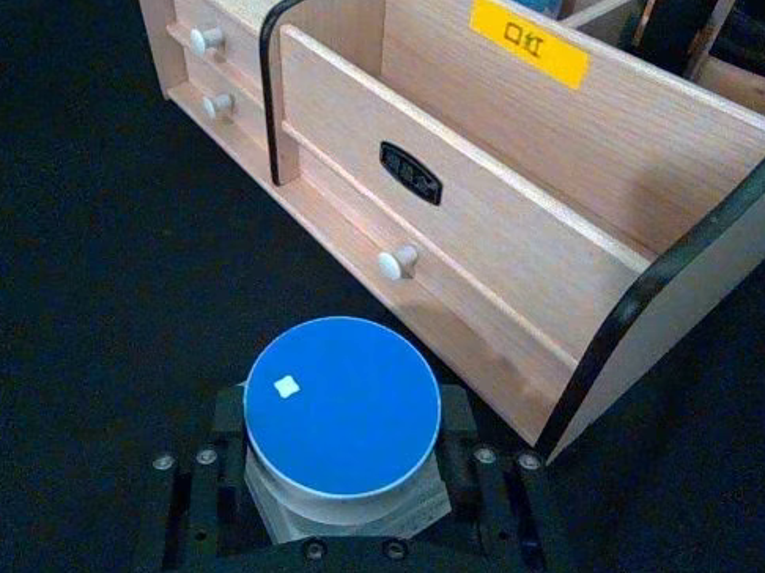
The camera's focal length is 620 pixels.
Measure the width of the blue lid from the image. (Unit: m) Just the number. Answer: 0.046
